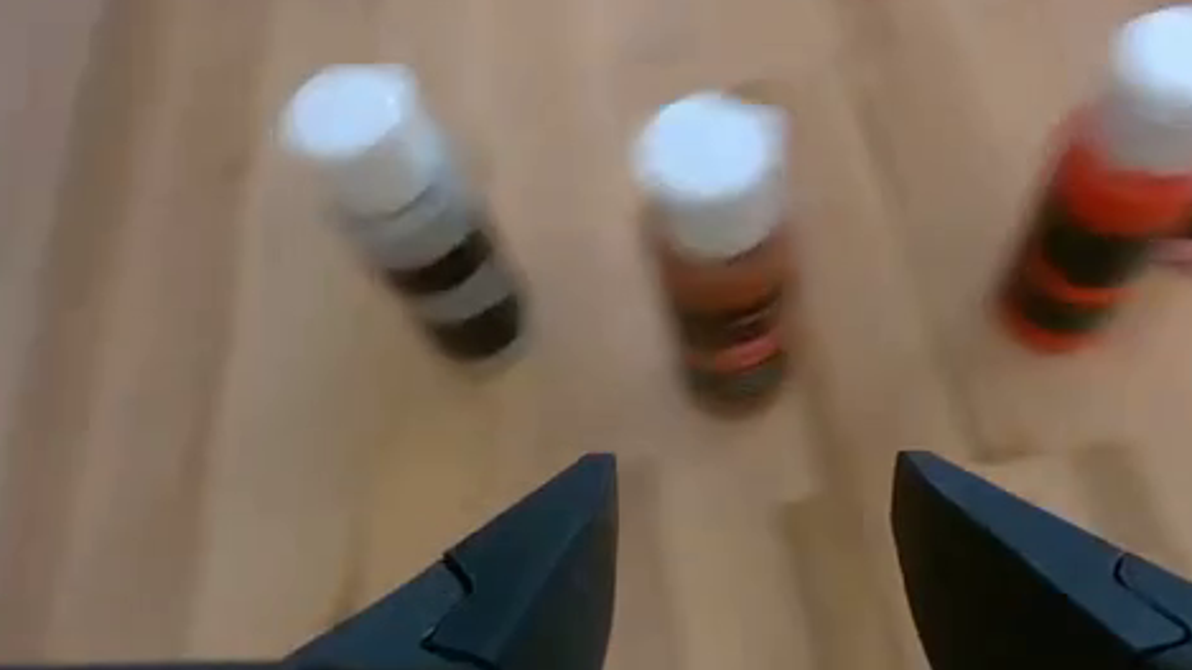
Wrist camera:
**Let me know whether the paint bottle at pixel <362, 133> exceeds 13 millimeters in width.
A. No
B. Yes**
B.

